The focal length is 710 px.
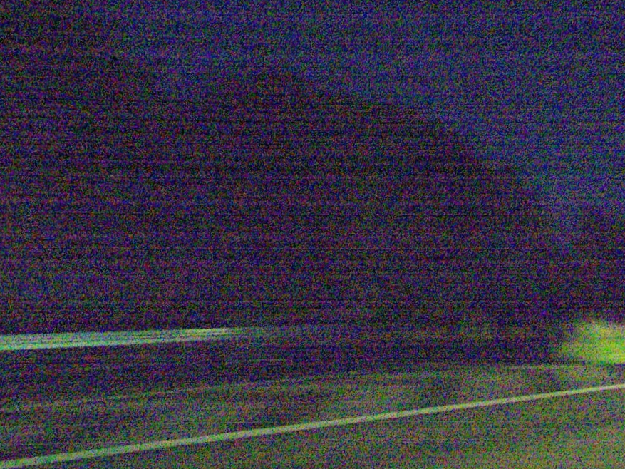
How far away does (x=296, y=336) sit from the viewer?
82.6ft

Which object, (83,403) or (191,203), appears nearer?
(83,403)

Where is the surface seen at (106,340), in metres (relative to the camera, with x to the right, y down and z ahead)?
(-4.66, 2.38, 16.92)

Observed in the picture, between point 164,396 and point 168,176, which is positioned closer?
point 164,396

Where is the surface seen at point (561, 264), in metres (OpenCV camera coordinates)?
(16.12, 1.82, 44.17)

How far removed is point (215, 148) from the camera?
2477 cm

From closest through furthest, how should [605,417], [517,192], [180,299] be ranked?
[605,417] < [180,299] < [517,192]

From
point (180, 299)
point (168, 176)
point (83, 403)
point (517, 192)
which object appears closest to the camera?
point (83, 403)

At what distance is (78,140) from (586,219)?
42.2 m

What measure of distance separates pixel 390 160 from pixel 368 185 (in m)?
3.48

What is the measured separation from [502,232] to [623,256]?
834 inches

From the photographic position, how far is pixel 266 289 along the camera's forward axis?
24.7m

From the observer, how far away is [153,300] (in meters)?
22.0

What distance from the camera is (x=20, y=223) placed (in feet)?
57.7

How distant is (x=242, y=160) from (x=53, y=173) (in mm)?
7133

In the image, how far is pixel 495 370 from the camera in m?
14.4

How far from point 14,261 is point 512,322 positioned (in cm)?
2046

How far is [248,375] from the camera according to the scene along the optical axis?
534 inches

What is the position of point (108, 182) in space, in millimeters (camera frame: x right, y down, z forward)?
(-5211, -1243, 19523)

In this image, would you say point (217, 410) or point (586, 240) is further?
point (586, 240)

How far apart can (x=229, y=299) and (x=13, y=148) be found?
8.13 meters

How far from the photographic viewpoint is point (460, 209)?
3409cm

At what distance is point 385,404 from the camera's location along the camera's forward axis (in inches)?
385
